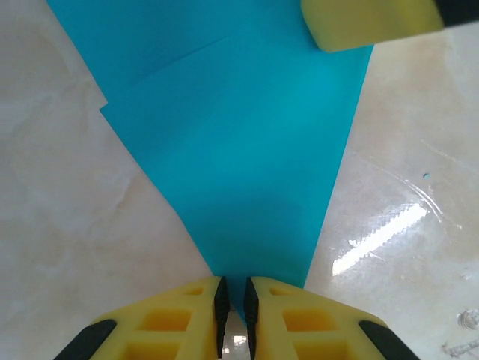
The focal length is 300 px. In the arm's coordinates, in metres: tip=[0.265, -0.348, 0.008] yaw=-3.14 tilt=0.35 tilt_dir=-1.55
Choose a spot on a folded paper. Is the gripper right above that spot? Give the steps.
Folded paper: pixel (239, 150)
Spot straight below the gripper: (237, 290)
Error right in the image ≈ 0.000 m
Error up in the image ≈ 0.044 m
Image right, in the arm's axes = (cos(yaw), sin(yaw)) = (cos(-3.14), sin(-3.14)) = (-1.000, -0.002)
Image up, in the arm's axes = (-sin(yaw), cos(yaw)) = (0.002, -1.000)
Move = error right * image right + error up * image up = 0.000 * (-1.000, -0.002) + 0.044 * (0.002, -1.000) = (0.000, -0.044) m
Target = tip + move = (0.265, -0.348) + (0.000, -0.044) = (0.265, -0.392) m
Length of the move = sqrt(0.000^2 + (-0.044)^2) = 0.044 m
Lined up (within 0.02 m)? 0.044 >= 0.02, so no
